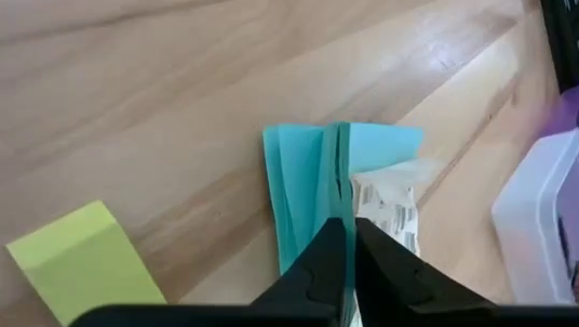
| the spot at <456, 121> depth (from camera) | 210mm. |
| the spot at <517, 42>/the spot at <224, 272> farther from lens | The spot at <517, 42>. |
| measured distance the spot at <224, 272> to the spot at <426, 105> | 141mm. |
| d_depth(the spot at <522, 273>, the spot at <297, 70>) | 93mm. |
| the spot at <426, 105> camera depth | 188mm. |
